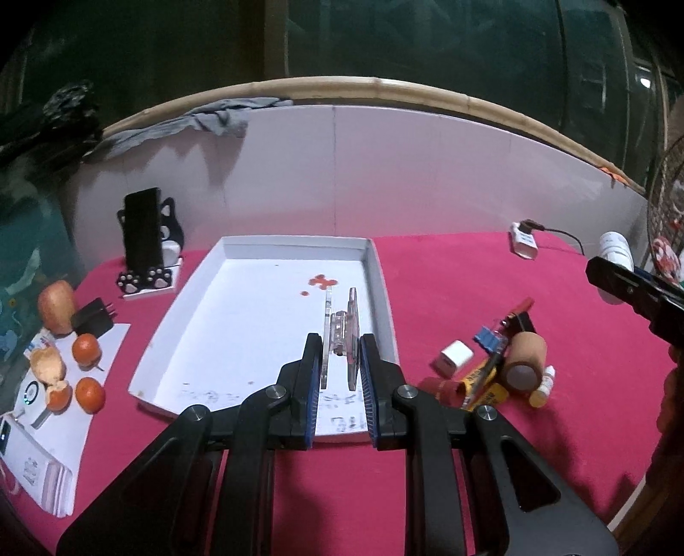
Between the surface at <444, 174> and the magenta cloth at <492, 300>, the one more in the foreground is the magenta cloth at <492, 300>.
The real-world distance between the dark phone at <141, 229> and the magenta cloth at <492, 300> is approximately 570 mm.
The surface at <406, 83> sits 386 mm from the camera.
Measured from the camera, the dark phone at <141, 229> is 339 mm away.
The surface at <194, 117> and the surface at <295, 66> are 266 mm apart.
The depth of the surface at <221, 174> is 395 mm.
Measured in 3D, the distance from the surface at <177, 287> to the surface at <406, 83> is 546 mm.
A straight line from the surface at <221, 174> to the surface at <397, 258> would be 340 mm long.
